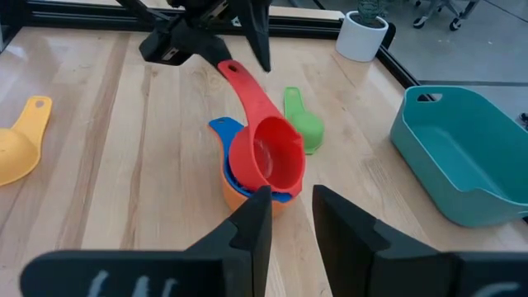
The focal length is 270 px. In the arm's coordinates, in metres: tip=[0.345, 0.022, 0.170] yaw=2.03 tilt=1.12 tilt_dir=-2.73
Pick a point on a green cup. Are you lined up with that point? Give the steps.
Green cup: at (301, 121)
Spot straight below the gripper: below the picture
Offset right in the picture ≈ 0.056 m
Offset up in the picture ≈ 0.223 m
Picture right, in the arm's axes = (cos(yaw), sin(yaw)) = (cos(2.03), sin(2.03)) = (-0.443, 0.896)
Picture up, in the arm's axes = (-sin(yaw), cos(yaw)) = (-0.896, -0.443)
Move = offset right · picture right + offset up · picture up = 0.056 · (-0.443, 0.896) + 0.223 · (-0.896, -0.443) = (-0.225, -0.049) m
Target = tip + move = (0.345, 0.022) + (-0.225, -0.049) = (0.120, -0.027) m
Length of the move = √((-0.225)² + (-0.049)²) = 0.230 m
Lined up (within 0.02 m)? 0.230 ≥ 0.02, so no
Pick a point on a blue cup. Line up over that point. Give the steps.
Blue cup: at (220, 130)
Spot straight below the gripper: below the picture
Offset right in the picture ≈ -0.049 m
Offset up in the picture ≈ 0.159 m
Picture right, in the arm's axes = (cos(yaw), sin(yaw)) = (cos(2.03), sin(2.03)) = (-0.443, 0.896)
Picture up, in the arm's axes = (-sin(yaw), cos(yaw)) = (-0.896, -0.443)
Move = offset right · picture right + offset up · picture up = -0.049 · (-0.443, 0.896) + 0.159 · (-0.896, -0.443) = (-0.121, -0.114) m
Target = tip + move = (0.345, 0.022) + (-0.121, -0.114) = (0.224, -0.092) m
Length of the move = √((-0.121)² + (-0.114)²) = 0.166 m
Lined up already (within 0.02 m)? 0.166 ≥ 0.02, so no
